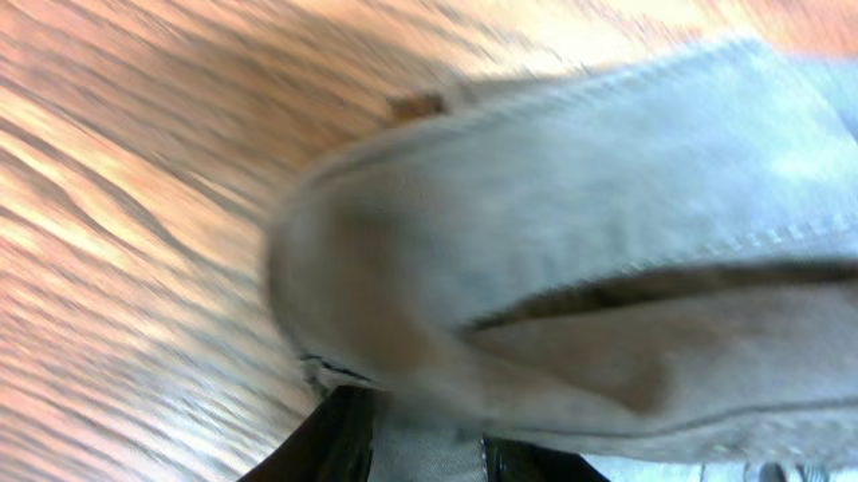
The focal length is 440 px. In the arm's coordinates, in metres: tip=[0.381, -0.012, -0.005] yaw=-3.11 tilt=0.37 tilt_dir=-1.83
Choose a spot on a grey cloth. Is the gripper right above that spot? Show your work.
Grey cloth: at (650, 181)
Going straight down, the gripper lands at: (426, 396)
Error right in the picture ≈ 0.050 m
Error up in the picture ≈ 0.046 m
Picture right, in the arm's axes = (cos(yaw), sin(yaw)) = (cos(-3.11), sin(-3.11)) = (-1.000, -0.032)
Picture up, in the arm's axes = (-sin(yaw), cos(yaw)) = (0.032, -1.000)
Move = error right * picture right + error up * picture up = 0.050 * (-1.000, -0.032) + 0.046 * (0.032, -1.000) = (-0.049, -0.048) m
Target = tip + move = (0.381, -0.012) + (-0.049, -0.048) = (0.332, -0.060) m
Distance to move = sqrt((-0.049)^2 + (-0.048)^2) = 0.069 m
Lined up (within 0.02 m)? 0.069 >= 0.02, so no
